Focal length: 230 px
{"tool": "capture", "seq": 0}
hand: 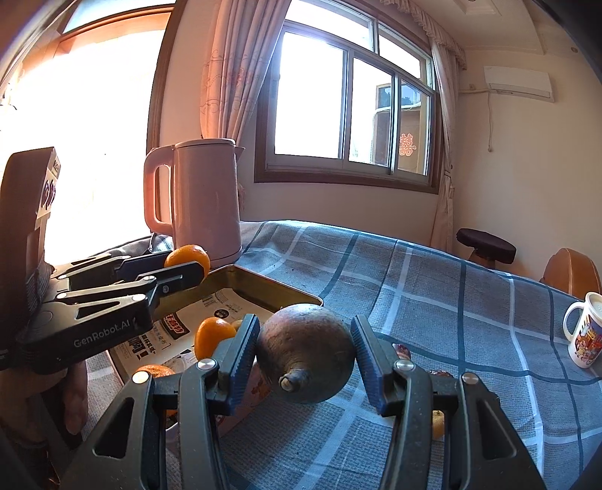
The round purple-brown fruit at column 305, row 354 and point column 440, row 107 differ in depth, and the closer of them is the round purple-brown fruit at column 305, row 354.
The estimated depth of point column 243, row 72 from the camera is 75.4 cm.
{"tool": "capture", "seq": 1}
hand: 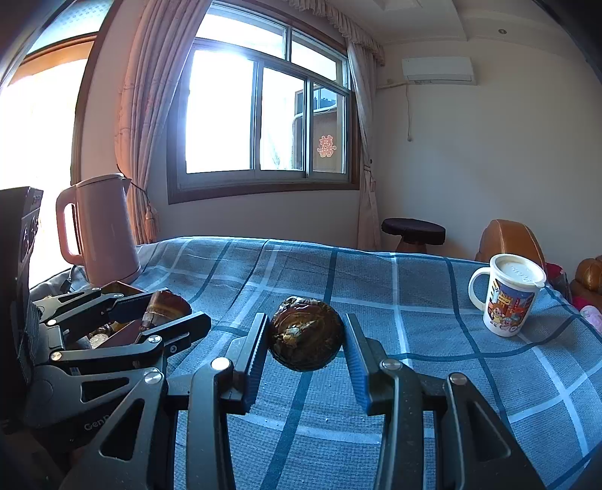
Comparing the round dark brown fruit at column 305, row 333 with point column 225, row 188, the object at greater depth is point column 225, row 188.
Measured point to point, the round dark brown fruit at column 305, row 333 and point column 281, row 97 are 188.2 cm apart.
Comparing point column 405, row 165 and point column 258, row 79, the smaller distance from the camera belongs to point column 258, row 79.
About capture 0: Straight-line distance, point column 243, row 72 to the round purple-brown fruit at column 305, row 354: 112.6 cm.
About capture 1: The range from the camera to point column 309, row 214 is 184.3 cm.
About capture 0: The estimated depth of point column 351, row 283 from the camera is 34.6 cm.
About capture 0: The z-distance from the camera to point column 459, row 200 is 200.3 cm.
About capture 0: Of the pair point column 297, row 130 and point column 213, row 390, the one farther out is point column 297, row 130.
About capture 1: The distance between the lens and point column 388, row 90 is 195.3 cm.
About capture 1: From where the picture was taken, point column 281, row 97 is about 146.4 cm away.
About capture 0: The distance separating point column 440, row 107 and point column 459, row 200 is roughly 99.7 cm.
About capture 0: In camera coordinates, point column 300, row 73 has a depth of 105.6 cm.
